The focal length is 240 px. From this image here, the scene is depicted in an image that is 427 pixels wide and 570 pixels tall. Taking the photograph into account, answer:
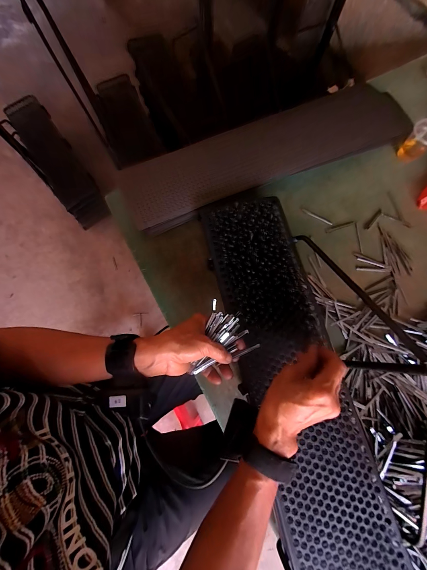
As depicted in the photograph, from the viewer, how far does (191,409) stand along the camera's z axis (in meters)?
0.93

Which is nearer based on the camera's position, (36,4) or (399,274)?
(399,274)

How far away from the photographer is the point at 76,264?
1.09 metres

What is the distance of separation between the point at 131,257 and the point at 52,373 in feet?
2.74

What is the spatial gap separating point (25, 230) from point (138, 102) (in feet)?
2.64

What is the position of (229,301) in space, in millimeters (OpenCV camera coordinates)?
(26, 26, 382)

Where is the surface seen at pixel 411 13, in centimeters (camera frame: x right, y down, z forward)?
(66.8, -91.8, 80.0)

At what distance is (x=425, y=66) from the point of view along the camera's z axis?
2.143 ft

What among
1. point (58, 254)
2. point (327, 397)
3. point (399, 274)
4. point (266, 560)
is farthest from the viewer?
point (58, 254)

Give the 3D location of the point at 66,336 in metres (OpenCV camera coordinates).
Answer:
(-0.187, 0.066, 0.301)

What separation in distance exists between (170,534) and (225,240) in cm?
47.8

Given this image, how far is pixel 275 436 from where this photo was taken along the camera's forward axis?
0.27 m

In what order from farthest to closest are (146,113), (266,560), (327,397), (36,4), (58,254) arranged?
(146,113), (58,254), (266,560), (36,4), (327,397)

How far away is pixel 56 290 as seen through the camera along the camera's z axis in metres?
1.03

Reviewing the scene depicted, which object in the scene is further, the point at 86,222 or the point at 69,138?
the point at 69,138

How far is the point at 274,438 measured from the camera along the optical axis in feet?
0.88

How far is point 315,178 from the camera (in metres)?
0.52

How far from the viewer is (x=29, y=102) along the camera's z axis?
100.3cm

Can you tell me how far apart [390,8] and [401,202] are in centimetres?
87.1

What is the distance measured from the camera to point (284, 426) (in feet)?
0.88

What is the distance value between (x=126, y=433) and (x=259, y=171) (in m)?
0.54

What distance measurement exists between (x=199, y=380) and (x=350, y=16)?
4.501 feet

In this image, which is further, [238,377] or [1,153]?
[1,153]
